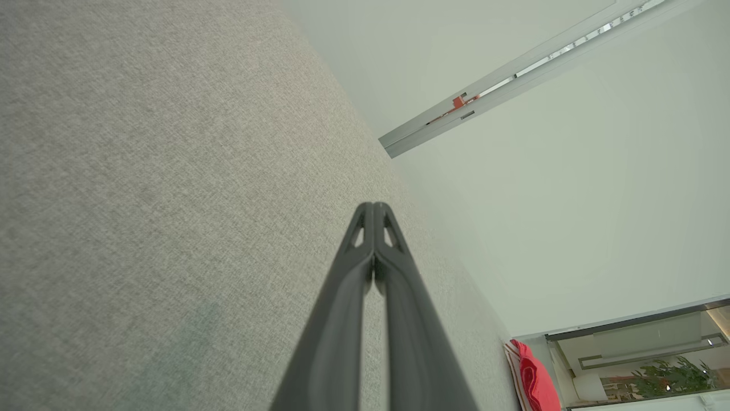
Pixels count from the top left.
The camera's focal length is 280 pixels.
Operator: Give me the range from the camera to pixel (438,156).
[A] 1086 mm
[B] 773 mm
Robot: [B] 773 mm
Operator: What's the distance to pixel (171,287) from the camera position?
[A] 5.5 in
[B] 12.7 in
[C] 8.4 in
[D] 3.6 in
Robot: [A] 5.5 in
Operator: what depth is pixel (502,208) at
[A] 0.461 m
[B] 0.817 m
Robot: [B] 0.817 m
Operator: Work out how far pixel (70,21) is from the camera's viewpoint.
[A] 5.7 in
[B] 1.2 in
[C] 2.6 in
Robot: [A] 5.7 in
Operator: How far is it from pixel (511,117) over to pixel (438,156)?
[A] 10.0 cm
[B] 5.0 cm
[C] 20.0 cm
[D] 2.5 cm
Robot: [C] 20.0 cm
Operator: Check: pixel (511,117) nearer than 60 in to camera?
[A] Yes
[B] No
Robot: [A] Yes
